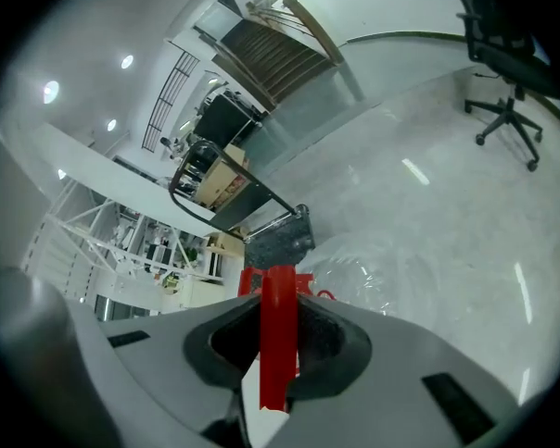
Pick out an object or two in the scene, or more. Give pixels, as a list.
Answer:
- clear water jug [387,269]

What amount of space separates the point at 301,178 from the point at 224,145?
1842mm

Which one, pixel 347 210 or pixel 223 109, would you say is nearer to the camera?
pixel 347 210

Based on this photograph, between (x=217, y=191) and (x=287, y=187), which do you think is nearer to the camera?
(x=287, y=187)

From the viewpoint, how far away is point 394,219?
0.633 metres

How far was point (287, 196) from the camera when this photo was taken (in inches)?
49.59

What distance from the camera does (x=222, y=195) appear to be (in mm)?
1497

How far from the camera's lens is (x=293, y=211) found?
2.694 feet

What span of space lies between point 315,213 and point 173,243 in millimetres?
1503

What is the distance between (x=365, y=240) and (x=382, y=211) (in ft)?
0.636

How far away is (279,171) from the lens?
1.057 meters

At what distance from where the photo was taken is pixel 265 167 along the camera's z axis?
3.939 ft

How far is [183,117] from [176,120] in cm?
38.2

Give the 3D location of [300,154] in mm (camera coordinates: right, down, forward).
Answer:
(148, -500, 937)

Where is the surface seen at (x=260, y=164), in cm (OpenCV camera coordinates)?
(-18.6, -58.4, 130.6)

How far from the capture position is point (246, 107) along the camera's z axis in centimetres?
191.7

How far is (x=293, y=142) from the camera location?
107.1 cm

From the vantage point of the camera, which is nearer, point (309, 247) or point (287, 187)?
point (309, 247)
